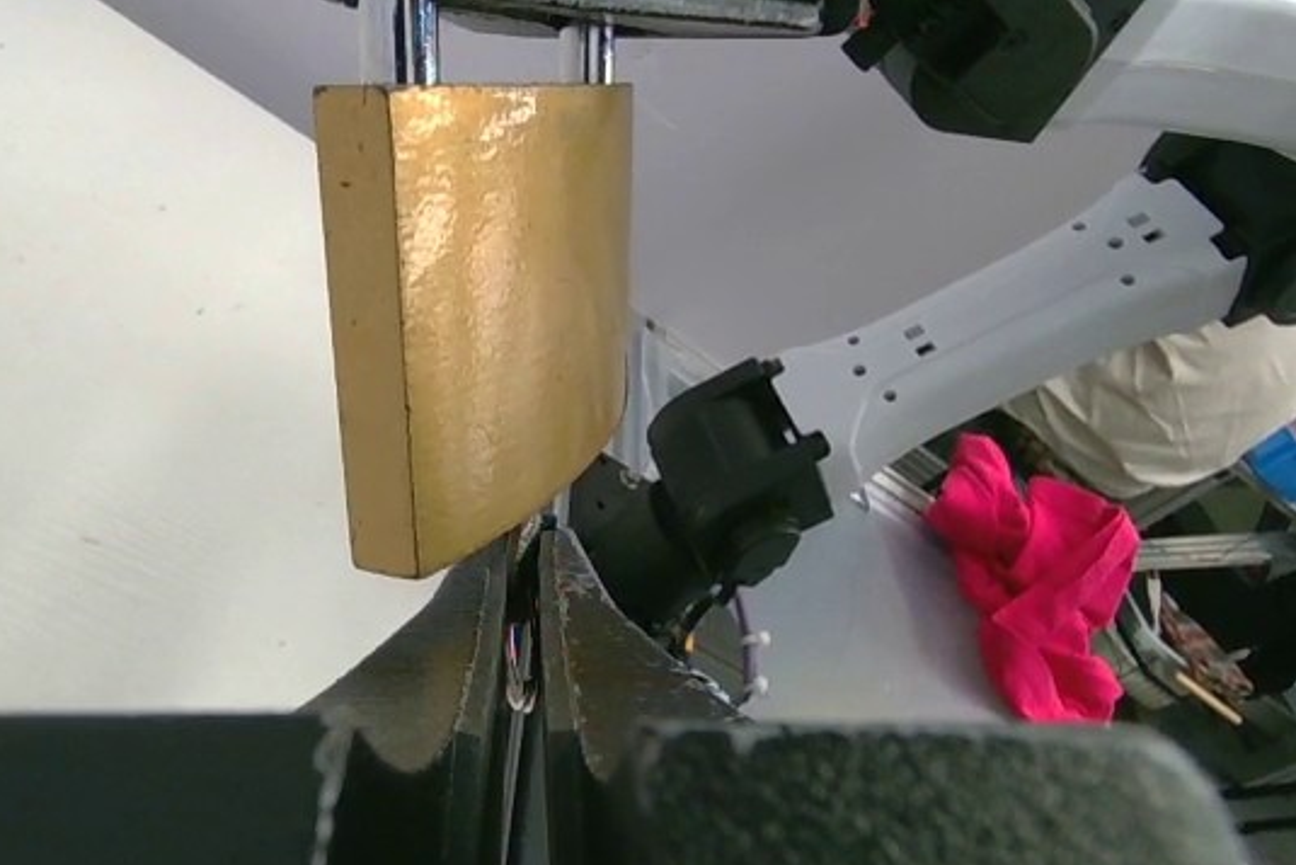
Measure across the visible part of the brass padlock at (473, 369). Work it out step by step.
Real span ≈ 5.0 cm
Edges: (473, 86), (473, 548)
Span in pixels = 548 - 86 = 462 px
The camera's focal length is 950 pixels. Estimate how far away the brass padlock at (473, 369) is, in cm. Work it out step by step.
Depth = focal length × real span / span in pixels = 950 × 5.0 / 462 = 10.3 cm
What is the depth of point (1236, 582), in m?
2.82
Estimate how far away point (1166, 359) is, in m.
1.79
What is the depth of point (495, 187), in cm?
10.1
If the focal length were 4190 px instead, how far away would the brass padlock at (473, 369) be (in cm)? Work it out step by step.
Depth = focal length × real span / span in pixels = 4190 × 5.0 / 462 = 45.3 cm
